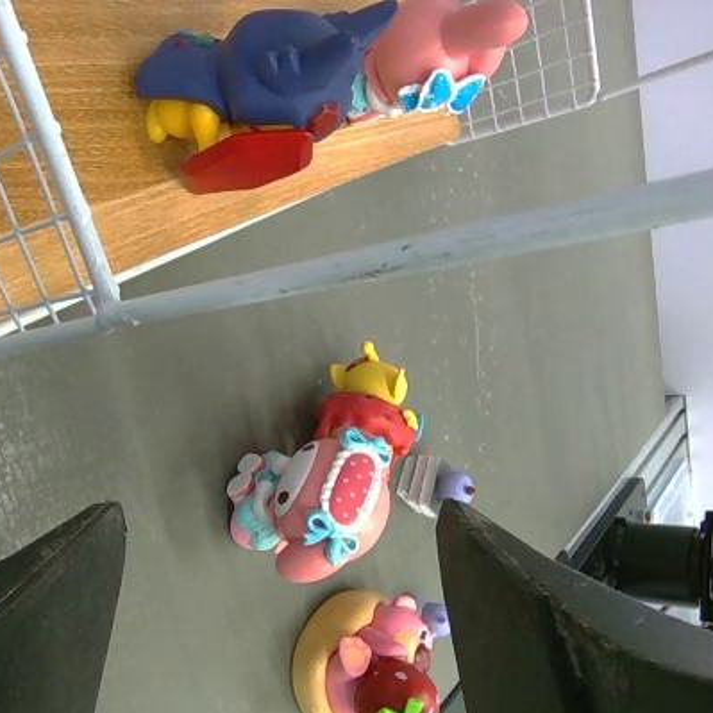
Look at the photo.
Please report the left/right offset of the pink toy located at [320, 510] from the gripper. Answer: Right: 0.5 inches.
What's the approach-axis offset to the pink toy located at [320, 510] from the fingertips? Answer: 1.5 inches.
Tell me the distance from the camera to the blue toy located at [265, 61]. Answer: 6.8 inches.
